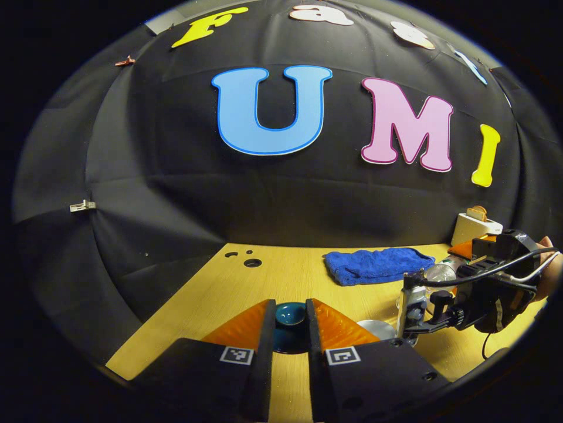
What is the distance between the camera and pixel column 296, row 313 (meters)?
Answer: 0.120 meters
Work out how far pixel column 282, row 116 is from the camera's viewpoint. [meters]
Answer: 0.431 meters
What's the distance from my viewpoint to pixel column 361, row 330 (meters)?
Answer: 0.081 meters
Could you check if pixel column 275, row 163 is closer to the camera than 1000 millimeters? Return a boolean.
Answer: true
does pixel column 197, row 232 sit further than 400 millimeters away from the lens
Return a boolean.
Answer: true
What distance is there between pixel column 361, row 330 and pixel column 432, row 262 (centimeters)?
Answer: 52.2 centimeters
